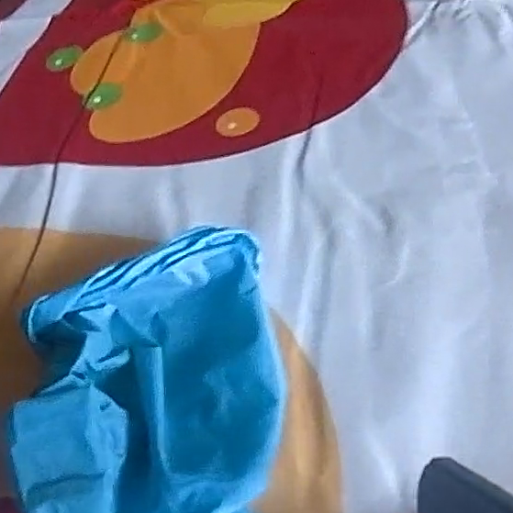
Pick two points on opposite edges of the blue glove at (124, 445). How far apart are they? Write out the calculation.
Actual size ≈ 7.2 cm
Edge pixels: (10, 440), (274, 452)
Apparent size = √((274 − 10)² + (452 − 440)²) = 264 px
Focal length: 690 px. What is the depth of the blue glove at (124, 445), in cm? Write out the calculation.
Distance from the camera = focal length × actual size / apparent size = 690 × 7.2 / 264 = 18.8 cm
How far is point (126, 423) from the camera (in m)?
0.19
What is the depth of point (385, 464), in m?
0.19
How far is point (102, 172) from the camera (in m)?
0.29
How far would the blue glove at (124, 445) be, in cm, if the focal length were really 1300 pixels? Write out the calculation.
Distance from the camera = focal length × actual size / apparent size = 1300 × 7.2 / 264 = 35.5 cm
